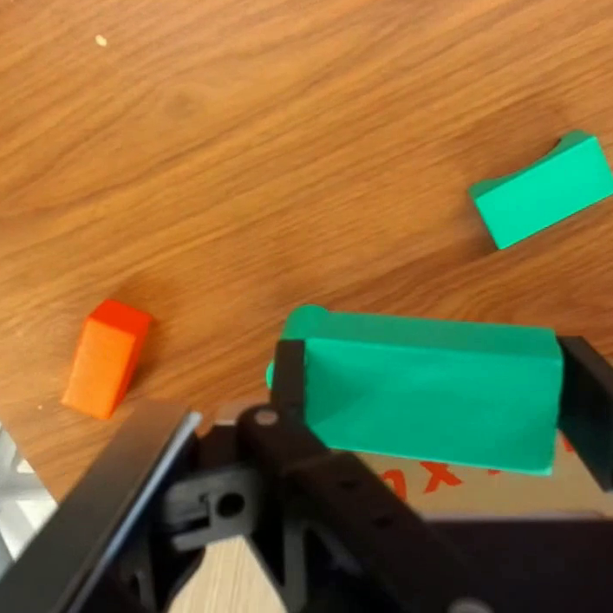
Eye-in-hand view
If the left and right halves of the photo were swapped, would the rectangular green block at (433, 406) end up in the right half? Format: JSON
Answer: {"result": "no"}
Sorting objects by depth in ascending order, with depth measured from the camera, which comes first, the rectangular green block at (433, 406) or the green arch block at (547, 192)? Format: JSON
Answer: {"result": "the rectangular green block"}
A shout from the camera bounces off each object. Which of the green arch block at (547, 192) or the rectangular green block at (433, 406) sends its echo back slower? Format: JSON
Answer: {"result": "the green arch block"}
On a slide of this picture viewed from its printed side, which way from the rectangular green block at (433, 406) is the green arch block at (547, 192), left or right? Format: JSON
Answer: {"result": "right"}
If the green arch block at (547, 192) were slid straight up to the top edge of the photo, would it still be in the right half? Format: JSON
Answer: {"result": "yes"}
